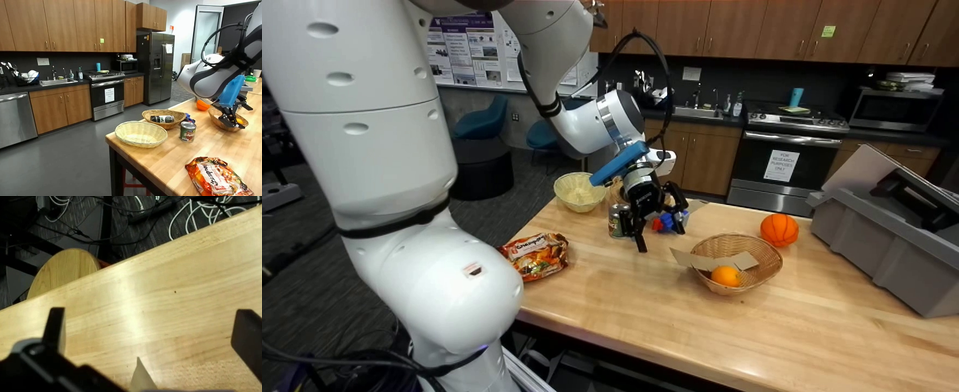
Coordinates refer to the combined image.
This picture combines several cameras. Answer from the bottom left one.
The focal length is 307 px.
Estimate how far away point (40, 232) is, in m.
2.110
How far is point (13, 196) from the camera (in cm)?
208.9
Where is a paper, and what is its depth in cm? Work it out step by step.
Location: (142, 380)
Edges: (130, 383), (148, 372)
Apparent size = sqrt((148 - 130)^2 + (383 - 372)^2) = 21 px
True size: about 1.5 cm
Depth = focal length * true size / apparent size = 307 * 1.5 / 21 = 21.9 cm
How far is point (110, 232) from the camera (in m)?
1.603
